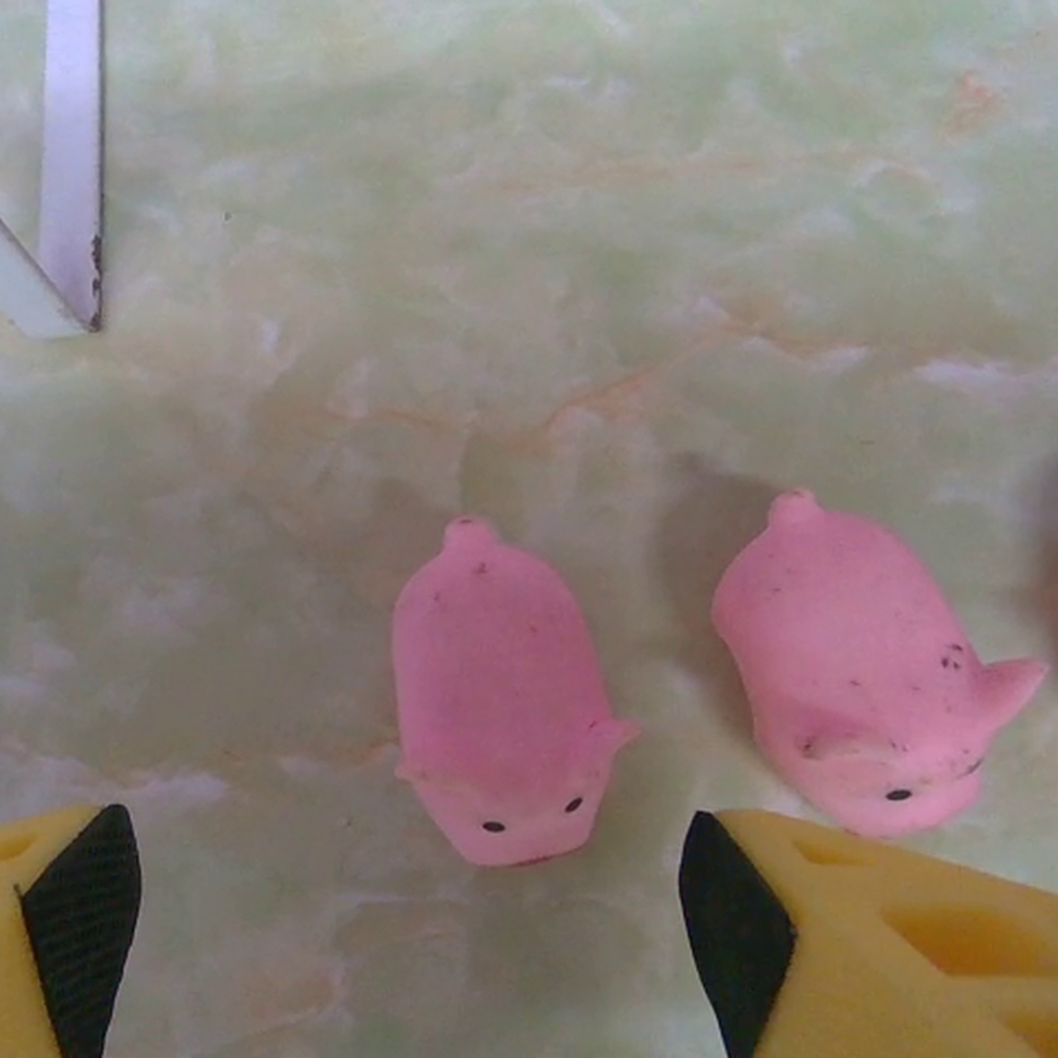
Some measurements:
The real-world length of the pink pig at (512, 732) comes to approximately 4 centimetres.
